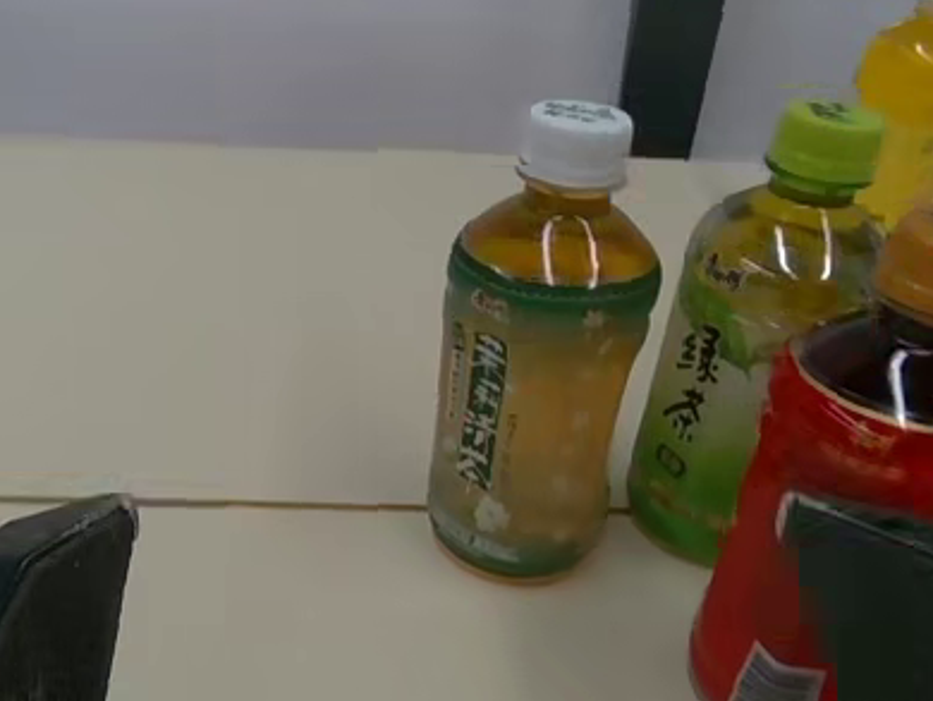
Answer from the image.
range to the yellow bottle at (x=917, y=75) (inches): 19.0
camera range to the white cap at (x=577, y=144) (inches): 9.6
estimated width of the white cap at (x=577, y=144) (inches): 1.1
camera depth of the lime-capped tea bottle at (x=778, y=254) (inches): 10.6
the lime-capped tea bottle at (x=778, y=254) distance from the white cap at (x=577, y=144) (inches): 2.8
